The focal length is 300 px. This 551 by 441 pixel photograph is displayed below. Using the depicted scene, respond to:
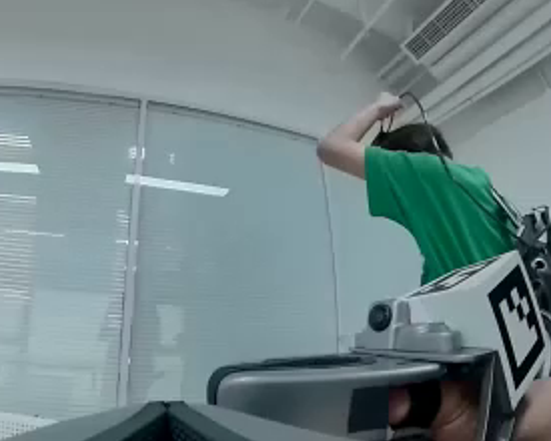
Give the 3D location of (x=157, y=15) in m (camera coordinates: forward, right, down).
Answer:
(1.731, -0.675, -1.396)

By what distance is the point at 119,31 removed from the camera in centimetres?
154.2

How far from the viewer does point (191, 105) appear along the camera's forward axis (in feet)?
5.155

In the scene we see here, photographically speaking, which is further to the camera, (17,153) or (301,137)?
(301,137)

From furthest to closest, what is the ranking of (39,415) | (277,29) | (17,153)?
1. (277,29)
2. (17,153)
3. (39,415)

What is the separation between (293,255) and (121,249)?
86.5 centimetres

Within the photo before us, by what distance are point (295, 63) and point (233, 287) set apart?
1.685 metres

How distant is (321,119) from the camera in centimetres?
207.6

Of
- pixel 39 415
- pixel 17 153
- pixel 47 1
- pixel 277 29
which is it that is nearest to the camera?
pixel 39 415

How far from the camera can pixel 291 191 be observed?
1737 millimetres

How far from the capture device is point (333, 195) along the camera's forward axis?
189.7 centimetres

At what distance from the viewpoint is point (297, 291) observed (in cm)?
154.7

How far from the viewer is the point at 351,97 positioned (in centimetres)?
235.3

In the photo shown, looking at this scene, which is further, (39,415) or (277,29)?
(277,29)

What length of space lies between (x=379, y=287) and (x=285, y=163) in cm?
91.3

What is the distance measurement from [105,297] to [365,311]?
4.580 ft

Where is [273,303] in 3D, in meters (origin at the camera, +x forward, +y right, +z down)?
(1.455, 0.001, 0.397)

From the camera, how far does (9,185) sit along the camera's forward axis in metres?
0.978

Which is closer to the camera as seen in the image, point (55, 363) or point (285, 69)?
point (55, 363)

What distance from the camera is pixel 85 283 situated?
1.038 m

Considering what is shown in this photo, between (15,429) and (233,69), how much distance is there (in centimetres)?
212.4

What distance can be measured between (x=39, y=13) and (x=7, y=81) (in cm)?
63.5

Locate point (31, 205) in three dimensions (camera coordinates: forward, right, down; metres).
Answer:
(1.009, -1.022, -0.092)
